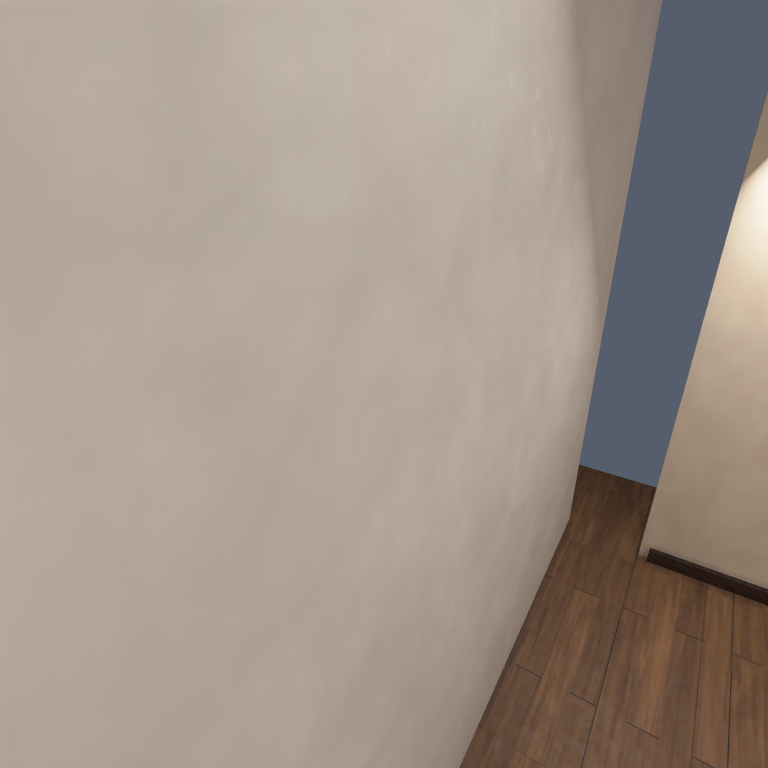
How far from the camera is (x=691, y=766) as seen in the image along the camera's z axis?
2.113m

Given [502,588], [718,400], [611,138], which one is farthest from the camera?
[718,400]

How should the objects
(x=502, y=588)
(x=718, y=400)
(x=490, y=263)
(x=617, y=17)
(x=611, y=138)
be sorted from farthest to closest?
(x=718, y=400) → (x=502, y=588) → (x=611, y=138) → (x=617, y=17) → (x=490, y=263)

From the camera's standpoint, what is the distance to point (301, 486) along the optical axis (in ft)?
2.311

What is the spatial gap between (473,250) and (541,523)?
6.127ft

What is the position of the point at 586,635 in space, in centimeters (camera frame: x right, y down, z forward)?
(108.4, 134.6, 265.9)

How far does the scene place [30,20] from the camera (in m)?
0.329

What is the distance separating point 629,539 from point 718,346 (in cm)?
146.0

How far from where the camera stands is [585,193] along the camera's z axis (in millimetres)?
1710

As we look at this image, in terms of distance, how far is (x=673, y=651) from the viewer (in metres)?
2.561

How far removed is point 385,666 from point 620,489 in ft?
10.074

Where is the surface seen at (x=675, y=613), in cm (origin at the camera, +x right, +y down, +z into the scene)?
(161.5, 127.2, 275.2)

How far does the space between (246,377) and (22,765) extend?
40.5cm

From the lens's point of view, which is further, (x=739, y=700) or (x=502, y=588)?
(x=739, y=700)

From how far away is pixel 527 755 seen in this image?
85.60 inches

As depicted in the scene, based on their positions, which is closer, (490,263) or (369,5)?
(369,5)

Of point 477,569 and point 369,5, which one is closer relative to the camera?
point 369,5

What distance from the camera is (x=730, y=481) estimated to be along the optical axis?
8.626 feet

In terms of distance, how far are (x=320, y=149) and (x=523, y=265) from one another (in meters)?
0.860

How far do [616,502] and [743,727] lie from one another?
148.4 centimetres

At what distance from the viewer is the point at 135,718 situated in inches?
21.39

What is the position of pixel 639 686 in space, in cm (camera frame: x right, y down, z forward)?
(124.1, 147.0, 241.4)

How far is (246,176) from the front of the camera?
504 millimetres
